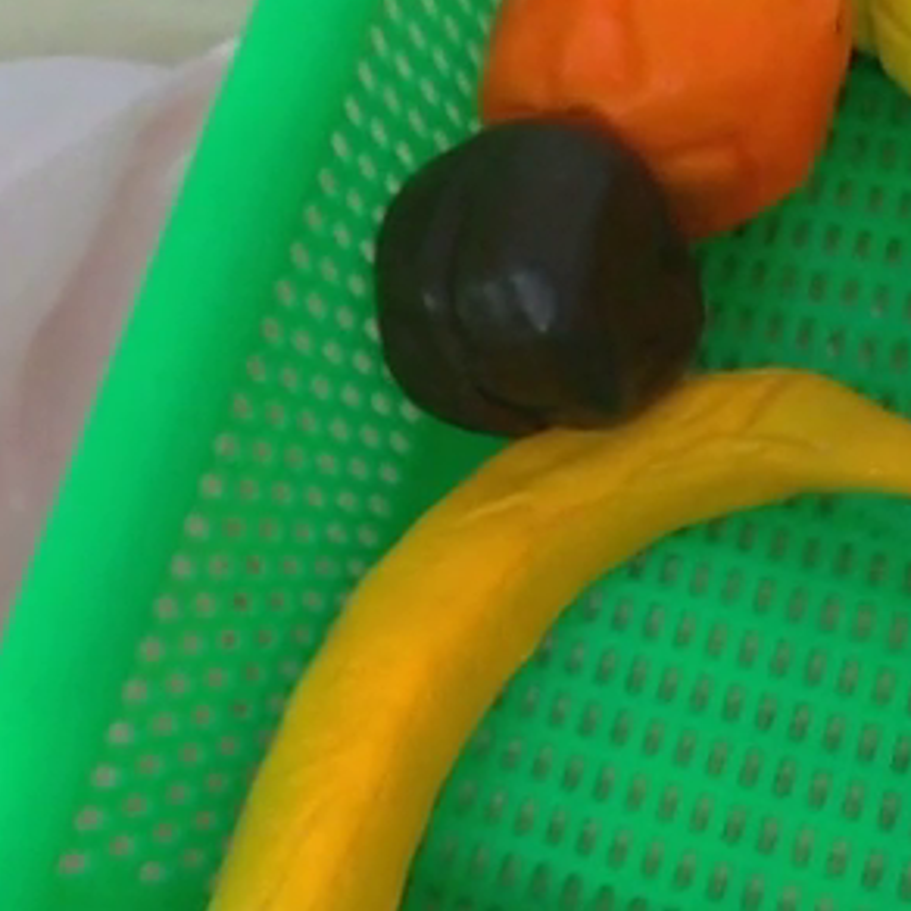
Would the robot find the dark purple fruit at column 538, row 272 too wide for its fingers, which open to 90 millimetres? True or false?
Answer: False
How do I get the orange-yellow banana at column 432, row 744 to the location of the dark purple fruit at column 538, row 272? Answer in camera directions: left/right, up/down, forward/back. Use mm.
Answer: right: 18, up: 84, back: 9
